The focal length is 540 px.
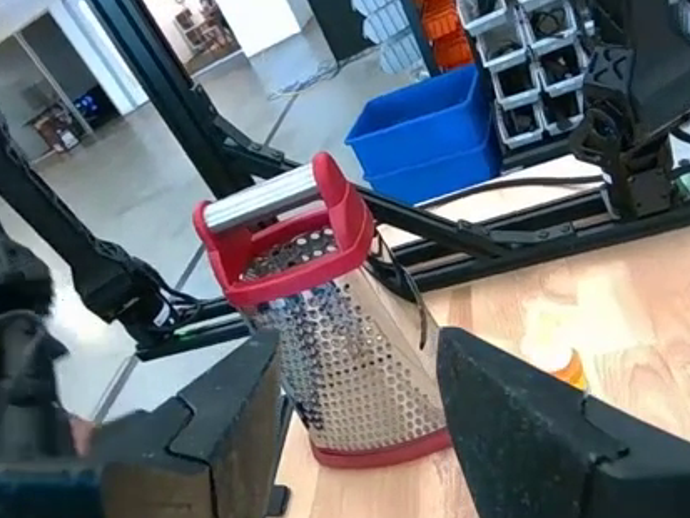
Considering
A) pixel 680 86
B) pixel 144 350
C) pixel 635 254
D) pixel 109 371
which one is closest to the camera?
pixel 680 86

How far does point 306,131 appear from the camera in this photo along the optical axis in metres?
3.659

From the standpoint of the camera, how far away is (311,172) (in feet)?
1.155

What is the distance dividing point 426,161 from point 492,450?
7.012 ft

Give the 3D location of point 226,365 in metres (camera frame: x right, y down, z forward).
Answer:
(-0.019, 0.017, 0.085)

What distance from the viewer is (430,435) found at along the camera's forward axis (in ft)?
1.432

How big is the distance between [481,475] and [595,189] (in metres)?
0.532

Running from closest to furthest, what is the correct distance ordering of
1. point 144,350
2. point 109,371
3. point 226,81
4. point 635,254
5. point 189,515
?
point 189,515, point 635,254, point 144,350, point 109,371, point 226,81

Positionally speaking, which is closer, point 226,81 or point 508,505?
point 508,505

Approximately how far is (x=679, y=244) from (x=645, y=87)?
150 millimetres

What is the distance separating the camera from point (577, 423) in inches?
2.67

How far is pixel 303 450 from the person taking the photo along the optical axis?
49.5 cm

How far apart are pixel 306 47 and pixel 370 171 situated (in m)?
2.818

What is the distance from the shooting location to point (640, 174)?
48.7 centimetres

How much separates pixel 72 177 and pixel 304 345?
560.1cm

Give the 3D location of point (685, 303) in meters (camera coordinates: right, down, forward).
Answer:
(0.266, 0.035, 0.441)

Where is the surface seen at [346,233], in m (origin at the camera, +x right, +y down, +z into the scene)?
(0.000, -0.017, 0.353)

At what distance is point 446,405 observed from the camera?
10.1cm

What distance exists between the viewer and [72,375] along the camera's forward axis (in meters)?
2.615

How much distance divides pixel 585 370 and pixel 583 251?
0.143m

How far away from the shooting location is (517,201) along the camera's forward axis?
0.638m

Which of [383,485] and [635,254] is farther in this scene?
[635,254]
